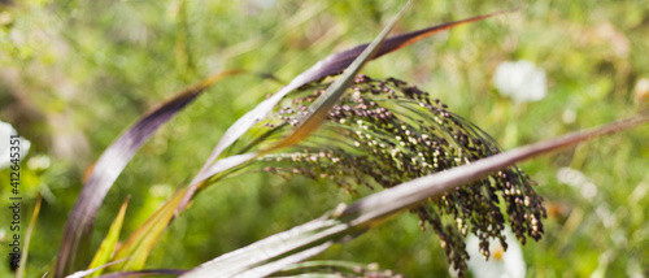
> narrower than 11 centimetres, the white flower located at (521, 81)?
yes
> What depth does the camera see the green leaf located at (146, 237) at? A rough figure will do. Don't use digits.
forty-one centimetres
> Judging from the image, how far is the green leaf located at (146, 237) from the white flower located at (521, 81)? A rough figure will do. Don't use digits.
forty-six centimetres
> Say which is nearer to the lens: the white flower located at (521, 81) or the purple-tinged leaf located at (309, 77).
the purple-tinged leaf
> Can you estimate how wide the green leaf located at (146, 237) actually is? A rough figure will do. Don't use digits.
one centimetre
